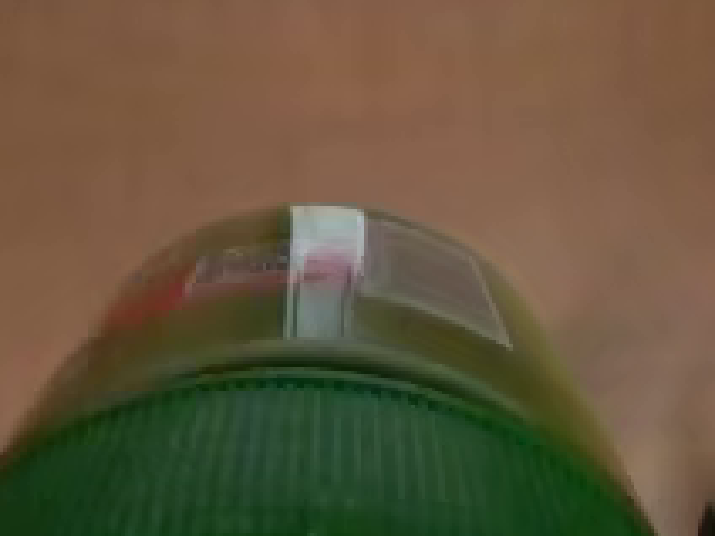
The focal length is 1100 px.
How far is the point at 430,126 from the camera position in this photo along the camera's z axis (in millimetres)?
533

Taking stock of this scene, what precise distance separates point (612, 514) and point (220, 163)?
0.42 m

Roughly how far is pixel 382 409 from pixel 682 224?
0.53 metres

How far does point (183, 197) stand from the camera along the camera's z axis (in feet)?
1.59

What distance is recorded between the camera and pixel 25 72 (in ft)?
1.52

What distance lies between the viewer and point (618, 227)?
567 mm

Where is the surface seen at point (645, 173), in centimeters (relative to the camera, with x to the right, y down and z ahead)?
(14.9, -5.0, 57.7)

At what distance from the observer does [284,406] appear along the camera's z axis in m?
0.08

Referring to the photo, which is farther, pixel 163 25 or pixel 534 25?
pixel 534 25

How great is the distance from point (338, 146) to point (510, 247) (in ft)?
0.33

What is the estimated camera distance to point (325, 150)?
0.51 metres

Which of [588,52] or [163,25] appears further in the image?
[588,52]

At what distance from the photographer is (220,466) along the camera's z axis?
7.0cm

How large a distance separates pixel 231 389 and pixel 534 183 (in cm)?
48.6

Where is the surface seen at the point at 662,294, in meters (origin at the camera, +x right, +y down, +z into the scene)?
(0.156, 0.013, 0.574)

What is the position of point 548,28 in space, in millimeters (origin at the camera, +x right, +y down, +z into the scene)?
(97, -124, 563)

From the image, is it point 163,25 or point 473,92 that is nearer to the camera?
point 163,25

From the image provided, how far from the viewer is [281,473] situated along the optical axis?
0.07m

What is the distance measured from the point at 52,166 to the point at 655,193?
30.8 cm

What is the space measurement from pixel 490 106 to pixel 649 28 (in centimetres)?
10.9

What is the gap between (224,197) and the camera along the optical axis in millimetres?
491
